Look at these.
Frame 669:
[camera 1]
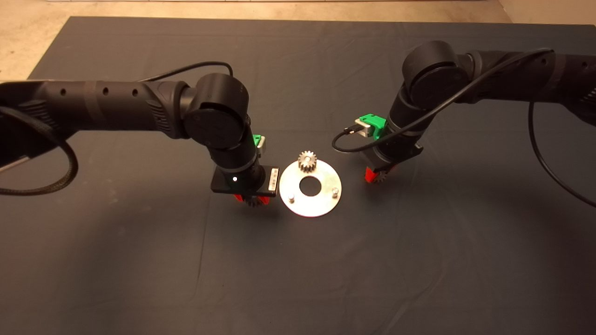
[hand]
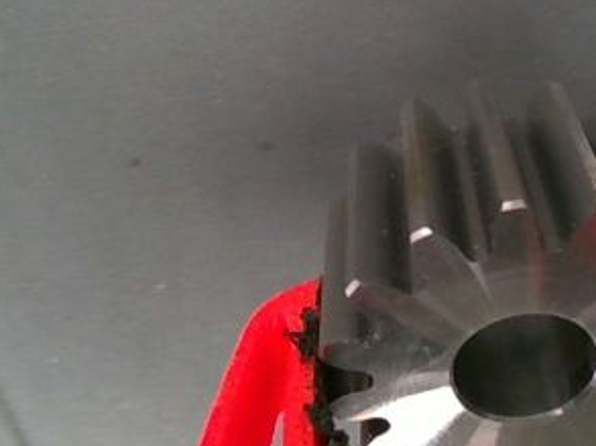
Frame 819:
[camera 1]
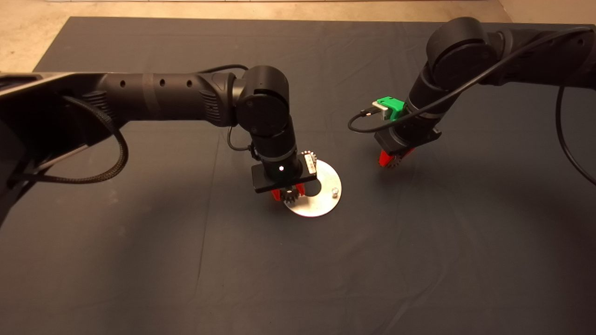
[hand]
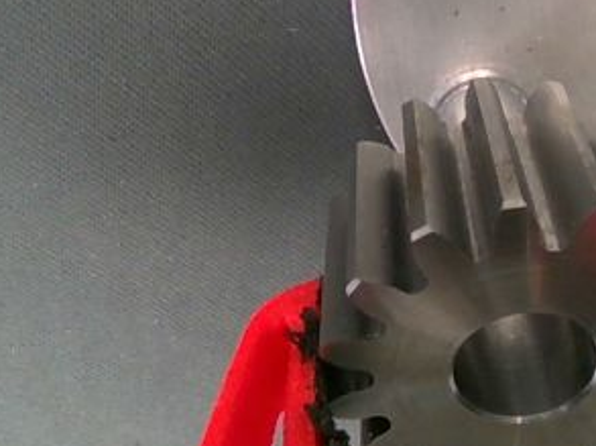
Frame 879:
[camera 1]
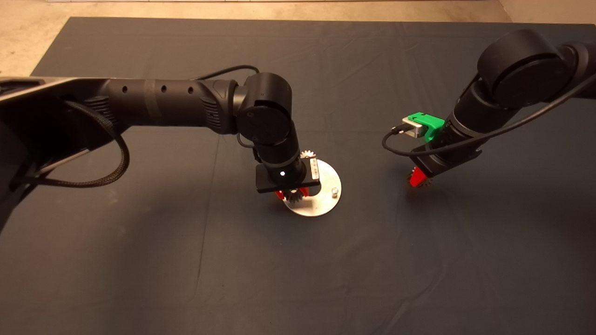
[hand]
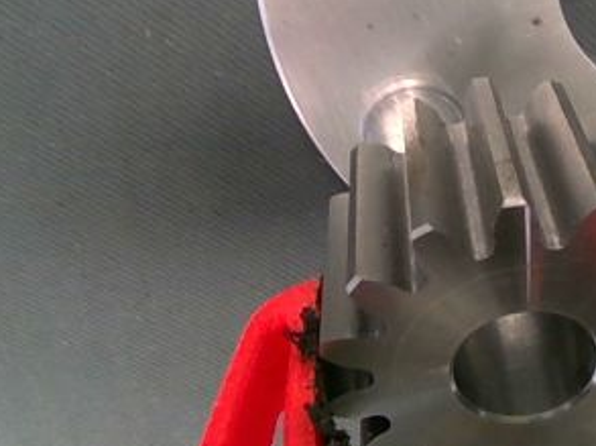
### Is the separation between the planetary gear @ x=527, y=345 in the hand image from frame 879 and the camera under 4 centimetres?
no

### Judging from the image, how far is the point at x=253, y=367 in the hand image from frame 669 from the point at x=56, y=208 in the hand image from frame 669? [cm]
about 8.8 centimetres

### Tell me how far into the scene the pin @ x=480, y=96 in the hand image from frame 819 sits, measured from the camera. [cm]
about 9.1 centimetres

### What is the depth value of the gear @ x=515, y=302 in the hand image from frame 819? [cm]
about 7.6 centimetres

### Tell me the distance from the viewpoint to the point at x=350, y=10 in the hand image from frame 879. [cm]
about 11.2 centimetres

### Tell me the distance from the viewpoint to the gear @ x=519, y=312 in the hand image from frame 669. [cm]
about 7.6 centimetres

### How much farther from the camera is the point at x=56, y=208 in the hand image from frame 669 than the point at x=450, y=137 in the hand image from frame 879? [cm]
7.1 centimetres

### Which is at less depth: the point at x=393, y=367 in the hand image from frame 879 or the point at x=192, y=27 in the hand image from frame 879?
the point at x=393, y=367 in the hand image from frame 879

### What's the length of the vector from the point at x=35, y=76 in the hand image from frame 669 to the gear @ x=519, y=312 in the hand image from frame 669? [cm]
about 9.9 centimetres

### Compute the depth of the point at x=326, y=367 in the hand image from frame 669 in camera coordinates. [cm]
about 8.5 centimetres

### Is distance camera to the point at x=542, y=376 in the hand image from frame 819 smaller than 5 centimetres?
no

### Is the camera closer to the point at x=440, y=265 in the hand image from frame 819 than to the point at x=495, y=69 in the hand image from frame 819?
yes

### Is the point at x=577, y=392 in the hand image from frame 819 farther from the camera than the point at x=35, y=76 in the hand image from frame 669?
no

